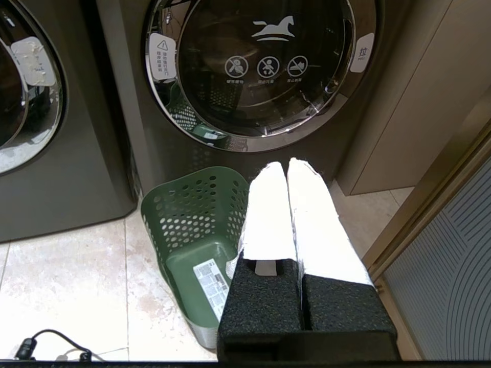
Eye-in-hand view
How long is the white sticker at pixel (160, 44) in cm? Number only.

9.1

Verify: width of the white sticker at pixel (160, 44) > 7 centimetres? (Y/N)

N

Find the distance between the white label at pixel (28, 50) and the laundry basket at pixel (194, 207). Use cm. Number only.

51.7

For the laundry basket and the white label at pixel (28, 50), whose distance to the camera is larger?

laundry basket

